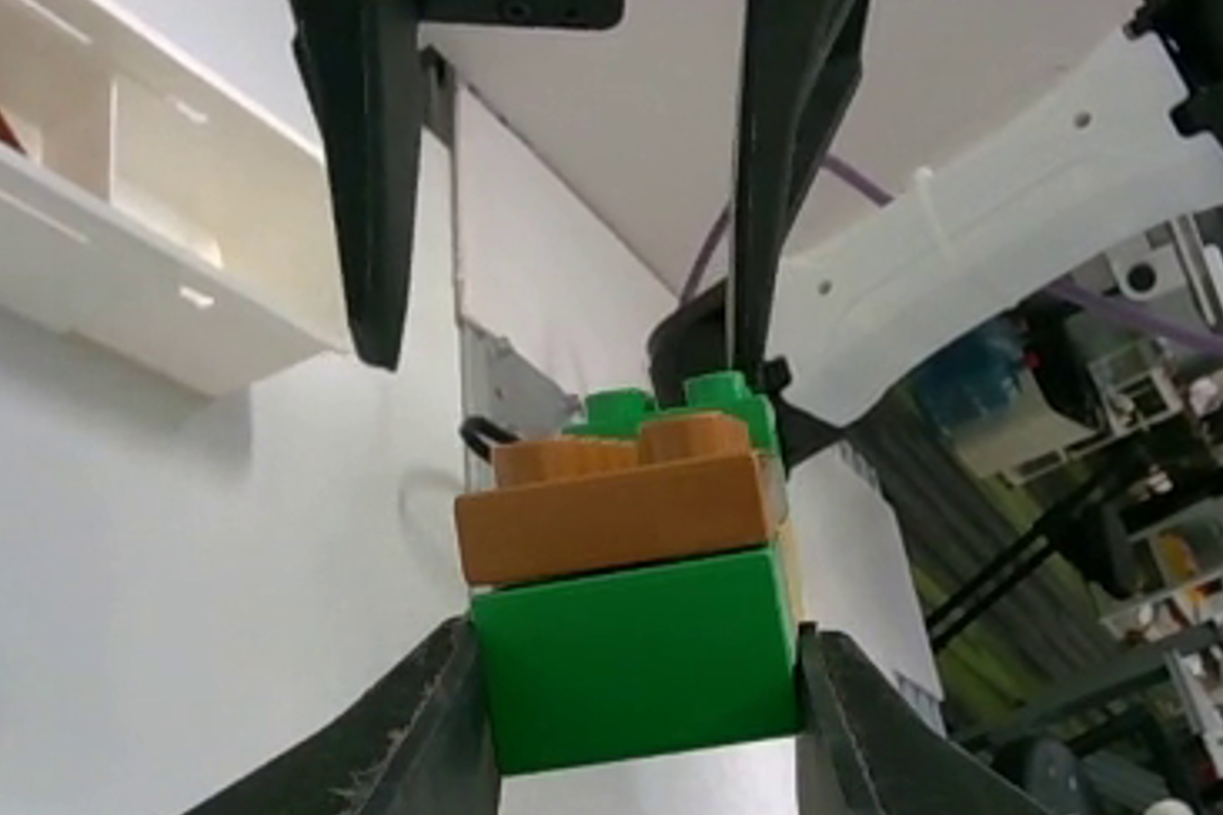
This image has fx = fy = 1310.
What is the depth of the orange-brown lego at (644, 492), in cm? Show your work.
Actual size ≈ 3.2 cm
Edge pixels: (459, 522), (766, 474)
Size in pixels = √((766 - 459)² + (522 - 474)²) = 311 px
Depth = focal length × actual size / size in pixels = 1310 × 3.2 / 311 = 13.5 cm
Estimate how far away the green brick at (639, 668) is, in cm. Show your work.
Actual size ≈ 1.9 cm
Edge pixels: (625, 573), (653, 752)
Size in pixels = √((653 - 625)² + (752 - 573)²) = 181 px
Depth = focal length × actual size / size in pixels = 1310 × 1.9 / 181 = 13.8 cm
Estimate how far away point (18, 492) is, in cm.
39.4
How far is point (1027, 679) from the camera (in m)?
4.026
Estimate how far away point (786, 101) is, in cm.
19.4
